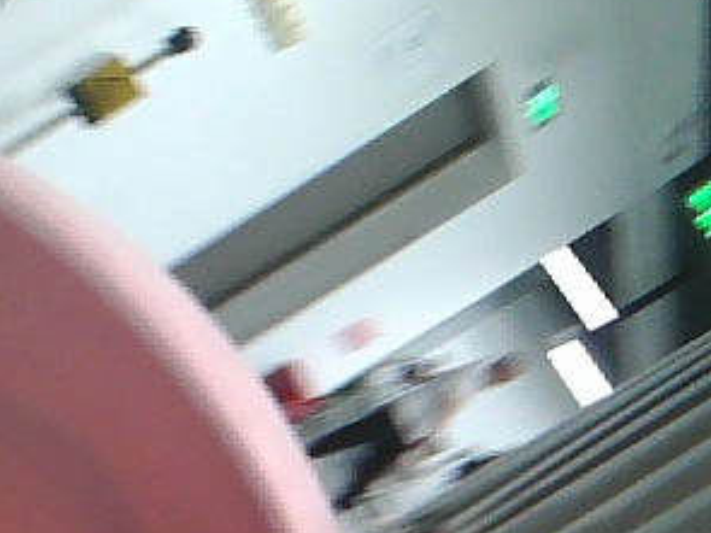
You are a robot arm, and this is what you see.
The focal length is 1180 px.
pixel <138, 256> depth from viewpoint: 11.1 cm
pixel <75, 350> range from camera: 13.8 cm
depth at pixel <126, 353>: 13.3 cm
